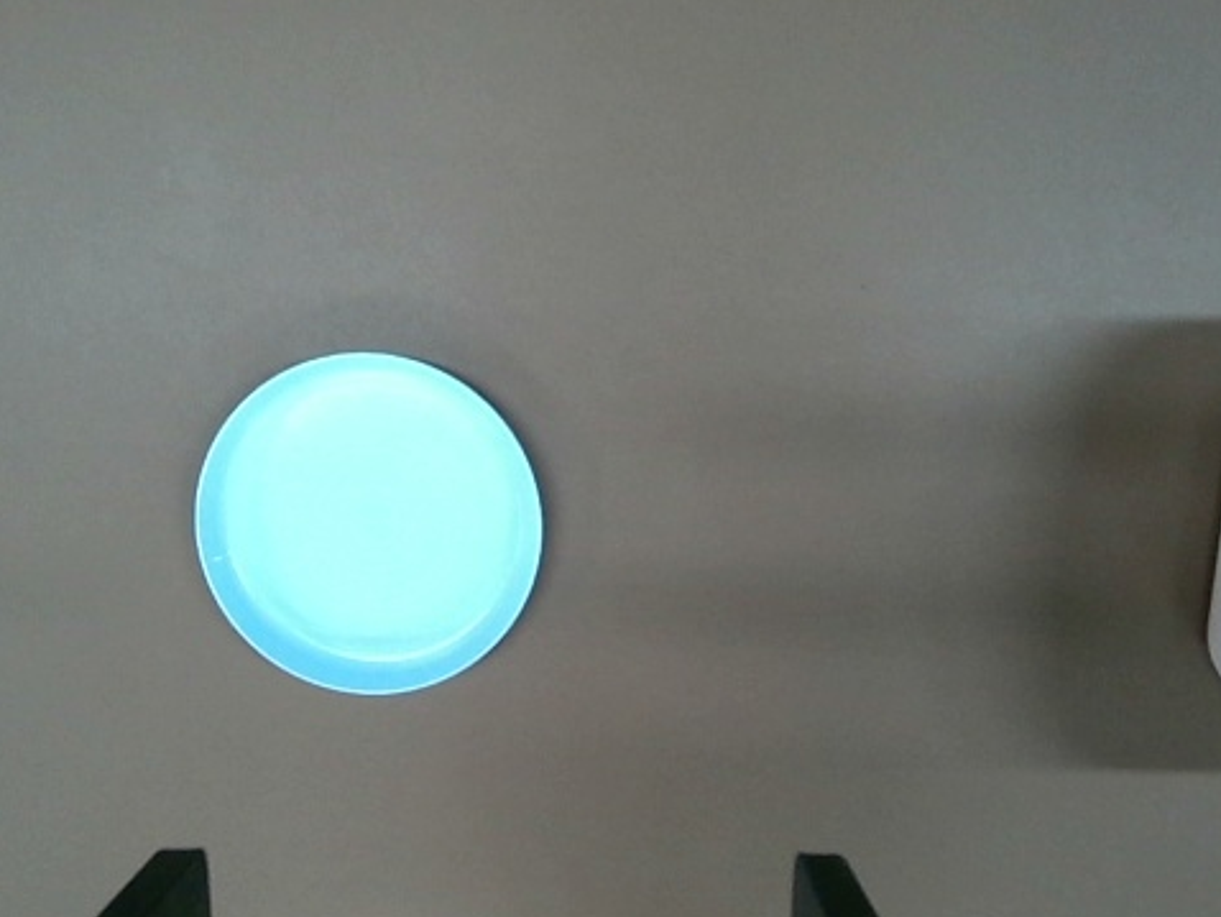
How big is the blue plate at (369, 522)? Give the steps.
True size ≈ 18.7 cm
Edges: (195, 523), (542, 523)
Apparent size = 542 − 195 = 347 px
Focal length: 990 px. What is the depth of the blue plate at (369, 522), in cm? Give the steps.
Depth = focal length × true size / apparent size = 990 × 18.7 / 347 = 53.4 cm
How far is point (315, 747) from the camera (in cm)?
57.5
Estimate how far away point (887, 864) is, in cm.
58.7
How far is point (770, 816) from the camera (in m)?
0.582
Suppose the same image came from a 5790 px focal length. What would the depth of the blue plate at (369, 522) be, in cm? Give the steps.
Depth = focal length × true size / apparent size = 5790 × 18.7 / 347 = 312.0 cm
